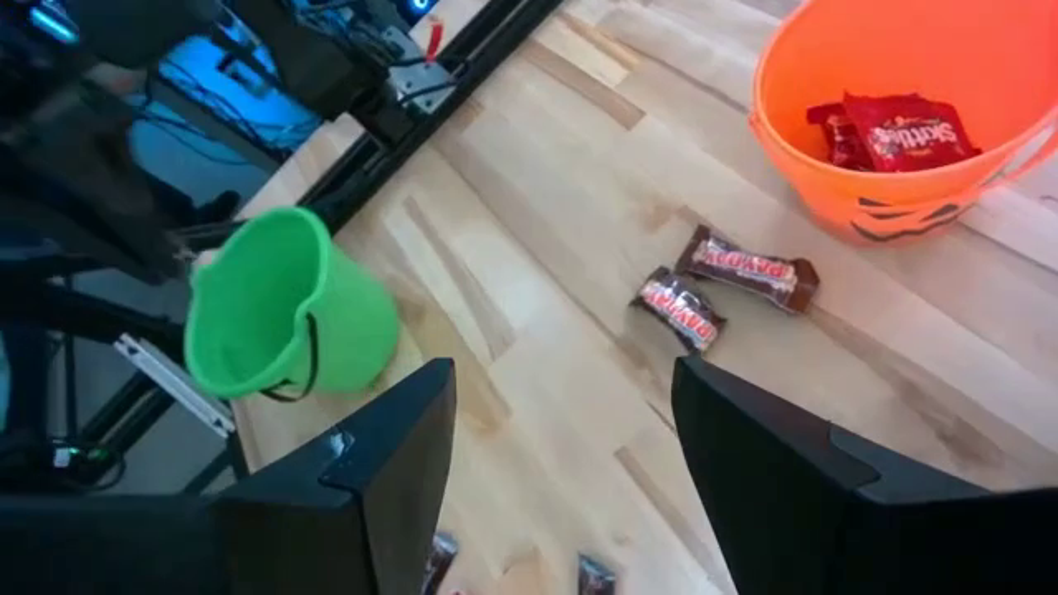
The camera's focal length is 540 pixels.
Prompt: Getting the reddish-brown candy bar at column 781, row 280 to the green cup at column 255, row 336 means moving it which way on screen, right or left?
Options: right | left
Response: left

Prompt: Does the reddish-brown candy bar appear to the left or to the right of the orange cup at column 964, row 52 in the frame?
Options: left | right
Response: left

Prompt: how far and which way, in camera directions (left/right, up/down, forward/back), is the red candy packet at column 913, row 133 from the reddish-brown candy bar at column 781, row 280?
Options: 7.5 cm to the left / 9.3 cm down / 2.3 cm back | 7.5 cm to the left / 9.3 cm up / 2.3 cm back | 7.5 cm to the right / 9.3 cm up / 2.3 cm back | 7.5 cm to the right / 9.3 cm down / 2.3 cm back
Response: 7.5 cm to the right / 9.3 cm up / 2.3 cm back

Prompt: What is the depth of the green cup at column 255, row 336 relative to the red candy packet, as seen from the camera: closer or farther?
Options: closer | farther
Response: farther

